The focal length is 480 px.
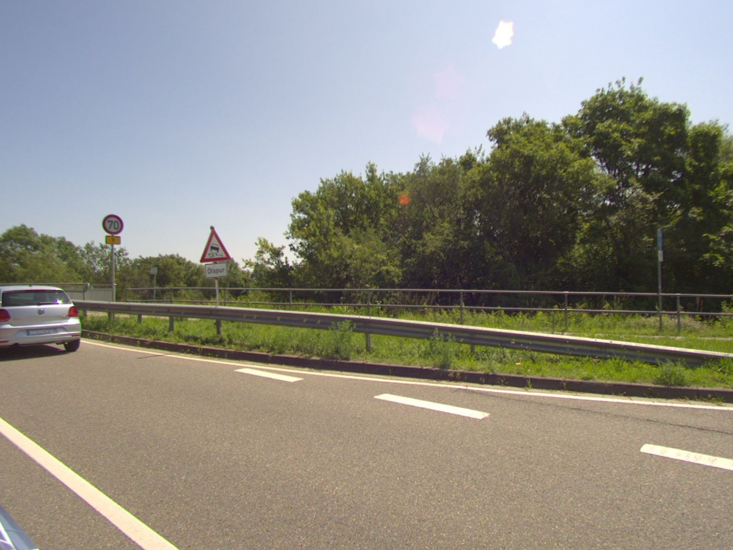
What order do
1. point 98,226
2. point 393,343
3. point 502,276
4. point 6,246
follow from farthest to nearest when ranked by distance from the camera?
1. point 6,246
2. point 502,276
3. point 98,226
4. point 393,343

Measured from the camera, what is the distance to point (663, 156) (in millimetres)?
23382

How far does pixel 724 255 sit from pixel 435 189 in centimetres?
1397

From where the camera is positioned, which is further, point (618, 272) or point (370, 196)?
point (370, 196)

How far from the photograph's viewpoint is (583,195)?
73.3 feet

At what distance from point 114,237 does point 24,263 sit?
50.8m

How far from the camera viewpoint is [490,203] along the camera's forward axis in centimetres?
2311

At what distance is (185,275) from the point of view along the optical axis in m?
79.4

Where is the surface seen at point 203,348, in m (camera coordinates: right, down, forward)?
(-3.39, 1.50, 10.03)

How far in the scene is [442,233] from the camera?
24.0 m

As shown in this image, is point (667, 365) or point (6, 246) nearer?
point (667, 365)

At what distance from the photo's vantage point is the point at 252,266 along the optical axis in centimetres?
3169

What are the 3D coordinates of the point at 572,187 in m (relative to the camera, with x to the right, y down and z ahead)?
(9.74, -4.00, 22.50)

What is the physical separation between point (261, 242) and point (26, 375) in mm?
25516

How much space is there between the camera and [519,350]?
26.0 ft

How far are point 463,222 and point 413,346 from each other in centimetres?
2166

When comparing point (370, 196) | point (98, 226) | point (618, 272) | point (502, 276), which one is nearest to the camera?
point (98, 226)

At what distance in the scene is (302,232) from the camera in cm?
3071

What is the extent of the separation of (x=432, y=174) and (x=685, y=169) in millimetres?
12901

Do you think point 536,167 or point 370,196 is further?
point 370,196

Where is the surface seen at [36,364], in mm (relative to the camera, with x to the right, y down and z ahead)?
(-6148, 1625, 8953)

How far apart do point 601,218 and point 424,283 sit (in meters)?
8.86

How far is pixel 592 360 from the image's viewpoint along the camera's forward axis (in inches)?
287
